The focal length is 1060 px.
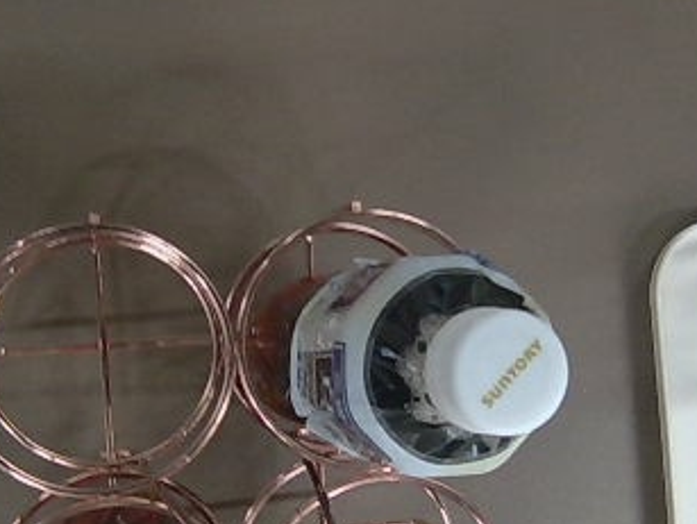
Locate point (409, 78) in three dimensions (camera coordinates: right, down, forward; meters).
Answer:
(0.028, -0.083, 0.489)

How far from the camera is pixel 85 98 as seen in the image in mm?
453

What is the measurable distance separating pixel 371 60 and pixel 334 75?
0.061 ft

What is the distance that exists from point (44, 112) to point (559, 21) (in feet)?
0.783

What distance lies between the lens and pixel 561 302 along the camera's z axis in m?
0.508

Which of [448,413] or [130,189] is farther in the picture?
[130,189]

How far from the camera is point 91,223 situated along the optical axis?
1.487 ft

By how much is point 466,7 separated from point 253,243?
0.146 meters

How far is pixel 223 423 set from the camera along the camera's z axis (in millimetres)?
467

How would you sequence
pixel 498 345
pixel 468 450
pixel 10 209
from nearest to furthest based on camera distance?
1. pixel 498 345
2. pixel 468 450
3. pixel 10 209

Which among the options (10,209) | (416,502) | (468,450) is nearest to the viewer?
(468,450)

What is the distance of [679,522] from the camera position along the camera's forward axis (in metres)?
0.522

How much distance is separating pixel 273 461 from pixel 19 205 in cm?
15.7

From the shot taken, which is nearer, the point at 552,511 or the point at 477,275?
the point at 477,275

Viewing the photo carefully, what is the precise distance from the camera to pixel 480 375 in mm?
269

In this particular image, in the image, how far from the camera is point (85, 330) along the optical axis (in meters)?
0.453

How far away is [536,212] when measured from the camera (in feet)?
1.657

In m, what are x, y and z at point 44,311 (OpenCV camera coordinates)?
(-0.129, 0.021, 0.448)

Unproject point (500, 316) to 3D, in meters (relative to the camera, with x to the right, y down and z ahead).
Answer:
(0.039, 0.014, 0.271)

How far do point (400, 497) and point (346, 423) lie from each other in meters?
0.182

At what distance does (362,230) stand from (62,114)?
13.8 cm

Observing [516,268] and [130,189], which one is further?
[516,268]

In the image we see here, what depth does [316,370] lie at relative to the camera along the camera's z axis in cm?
33.9
